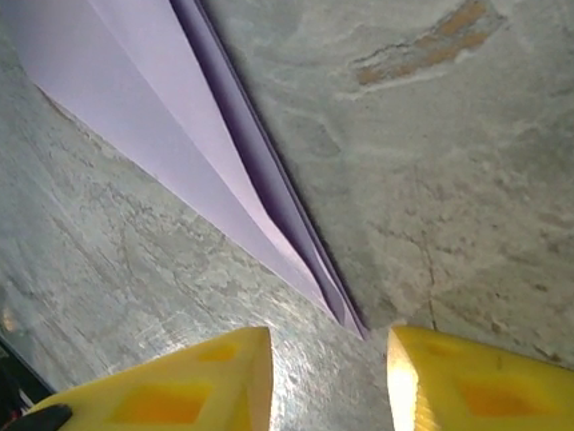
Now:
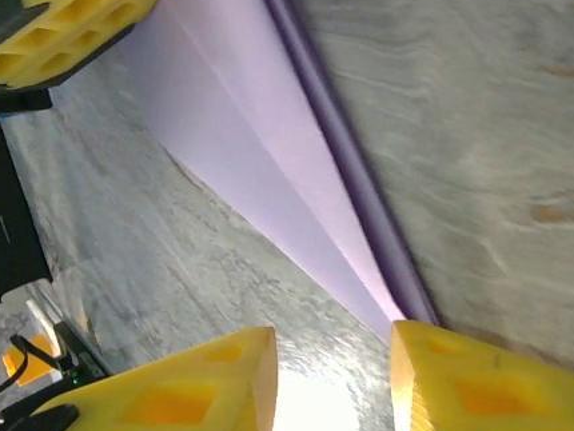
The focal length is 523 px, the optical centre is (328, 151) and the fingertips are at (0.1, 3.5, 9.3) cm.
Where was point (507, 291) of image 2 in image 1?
[344, 167]
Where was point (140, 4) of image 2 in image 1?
out of view
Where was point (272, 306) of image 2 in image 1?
[149, 237]
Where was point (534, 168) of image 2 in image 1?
[355, 29]
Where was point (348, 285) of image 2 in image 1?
[225, 208]
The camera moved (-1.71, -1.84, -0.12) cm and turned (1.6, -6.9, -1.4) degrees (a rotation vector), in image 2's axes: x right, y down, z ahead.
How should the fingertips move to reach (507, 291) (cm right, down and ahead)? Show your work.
In image 1: (344, 167)
Lens distortion: small
Without the rotation = (344, 167) rotated by (-1.6, 6.9, 1.4) degrees = (407, 183)
Parallax in y = 183 - 291 = -108 px
Pixels from centre = 183 - 151 = 32 px
Depth = (focal length * move down - pixels from centre * move ahead) / parallax = (523 * (-1.84) - 32 * (-0.12)) / (-108) = (-962.32 - (-3.84)) / (-108) = -958.48 / (-108) = 8.9 cm
Right of the camera = (x - centre x) * depth / focal length = (507 - 328) * 8.9 / 523 = 3.0 cm
Down from the camera = (y - centre y) * depth / focal length = (291 - 151) * 8.9 / 523 = 2.4 cm
From the fingertips = (right, down, depth) - fingertips = (3.0, 2.4, 8.9) - (0.1, 3.5, 9.3) = (2.9, -1.1, -0.4) cm
Is that point where the fingertips would close? maybe
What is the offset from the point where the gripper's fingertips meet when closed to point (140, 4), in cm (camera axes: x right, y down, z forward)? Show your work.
In image 1: out of view, so can't triangulate
Estimated depth ≈ 14.5 cm
Right of the camera = (x - centre x) * depth / focal length = (140 - 328) * 14.5 / 523 = -5.2 cm
Down from the camera = (y - centre y) * depth / focal length = (4 - 151) * 14.5 / 523 = -4.1 cm
From the fingertips = (right, down, depth) - fingertips = (-5.2, -4.1, 14.5) - (0.1, 3.5, 9.3) = (-5.3, -7.6, 5.2) cm
Is that point where the fingertips would close? no
